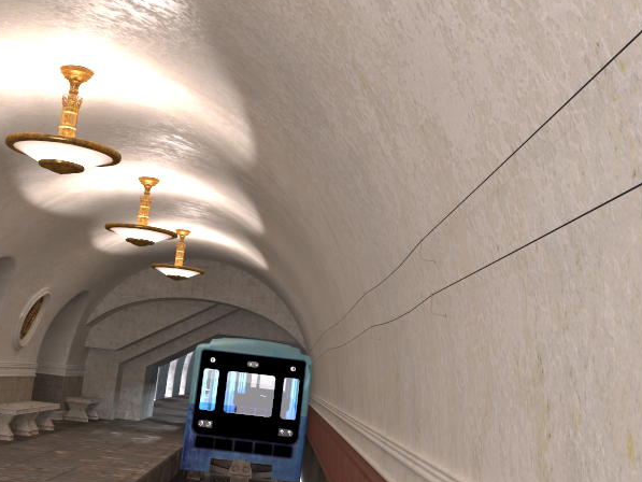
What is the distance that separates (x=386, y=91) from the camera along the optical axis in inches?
154

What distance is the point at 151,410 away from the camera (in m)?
26.7

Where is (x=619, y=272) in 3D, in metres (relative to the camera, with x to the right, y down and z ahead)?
(0.62, 0.06, 2.00)

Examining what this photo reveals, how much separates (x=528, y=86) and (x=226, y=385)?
1547 centimetres

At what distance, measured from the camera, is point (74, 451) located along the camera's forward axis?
49.8 ft

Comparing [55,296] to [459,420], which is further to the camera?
[55,296]

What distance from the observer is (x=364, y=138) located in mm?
4795

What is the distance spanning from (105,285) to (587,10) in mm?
20417

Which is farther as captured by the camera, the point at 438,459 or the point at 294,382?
the point at 294,382

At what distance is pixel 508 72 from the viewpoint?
245 centimetres

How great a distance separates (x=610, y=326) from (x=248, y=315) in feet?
75.8

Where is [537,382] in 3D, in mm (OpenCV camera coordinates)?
(602, 392, 2699)

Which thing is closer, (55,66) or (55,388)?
(55,66)

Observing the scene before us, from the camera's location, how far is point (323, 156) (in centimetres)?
628

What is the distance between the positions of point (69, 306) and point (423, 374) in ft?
58.0

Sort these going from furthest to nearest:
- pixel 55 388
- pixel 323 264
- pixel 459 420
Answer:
pixel 55 388 > pixel 323 264 > pixel 459 420

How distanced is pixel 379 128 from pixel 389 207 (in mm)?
640

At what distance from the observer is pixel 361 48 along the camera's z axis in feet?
12.9

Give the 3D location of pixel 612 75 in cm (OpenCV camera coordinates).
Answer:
(57, -32, 186)

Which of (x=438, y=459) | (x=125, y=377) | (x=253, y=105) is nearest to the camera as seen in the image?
(x=438, y=459)

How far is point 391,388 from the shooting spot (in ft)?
20.2

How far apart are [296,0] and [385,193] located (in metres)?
1.09

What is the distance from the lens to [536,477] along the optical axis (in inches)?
107
